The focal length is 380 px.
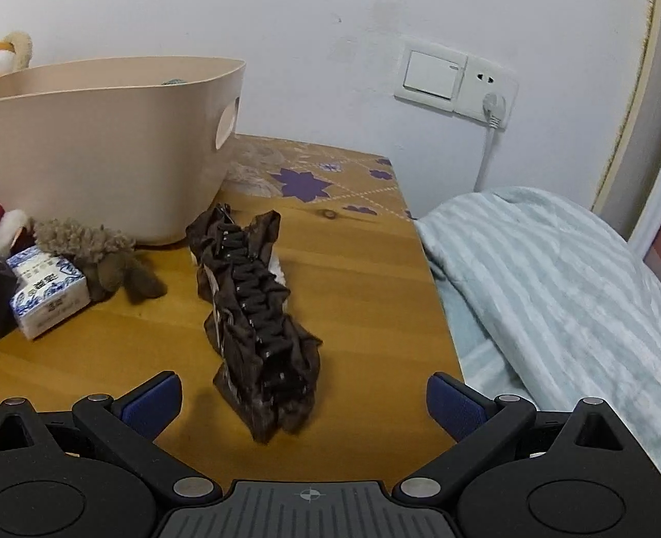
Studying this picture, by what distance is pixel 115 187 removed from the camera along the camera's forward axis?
0.703ft

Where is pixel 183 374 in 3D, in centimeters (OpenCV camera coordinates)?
(-7.4, 5.3, 17.9)

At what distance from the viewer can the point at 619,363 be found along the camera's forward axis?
0.217 metres

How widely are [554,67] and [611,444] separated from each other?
569 millimetres

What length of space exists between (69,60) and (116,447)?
61.4 centimetres

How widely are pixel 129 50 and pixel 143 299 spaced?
42.8 centimetres

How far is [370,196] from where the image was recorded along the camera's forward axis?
15.69 inches

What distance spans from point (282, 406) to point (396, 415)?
0.211ft

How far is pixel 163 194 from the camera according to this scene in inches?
8.97

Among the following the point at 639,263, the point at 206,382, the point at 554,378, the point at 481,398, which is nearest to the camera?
the point at 481,398

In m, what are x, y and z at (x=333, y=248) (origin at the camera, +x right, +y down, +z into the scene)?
(0.002, -0.016, 0.301)

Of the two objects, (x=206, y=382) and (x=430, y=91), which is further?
(x=430, y=91)

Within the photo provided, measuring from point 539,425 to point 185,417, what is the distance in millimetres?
146

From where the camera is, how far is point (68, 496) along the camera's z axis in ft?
0.143

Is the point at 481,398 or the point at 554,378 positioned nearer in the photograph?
the point at 481,398

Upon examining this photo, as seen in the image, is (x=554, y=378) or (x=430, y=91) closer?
(x=554, y=378)

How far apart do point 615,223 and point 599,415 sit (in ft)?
2.202

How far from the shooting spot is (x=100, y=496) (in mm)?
46

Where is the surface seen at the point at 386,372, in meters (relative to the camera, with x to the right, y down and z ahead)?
(0.031, 0.057, 0.206)

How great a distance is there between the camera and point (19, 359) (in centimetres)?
15.6

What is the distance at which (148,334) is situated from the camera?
19.4cm

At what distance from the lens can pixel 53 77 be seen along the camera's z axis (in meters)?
0.320

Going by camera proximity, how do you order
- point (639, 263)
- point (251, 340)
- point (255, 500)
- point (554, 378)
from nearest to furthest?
point (255, 500)
point (251, 340)
point (554, 378)
point (639, 263)
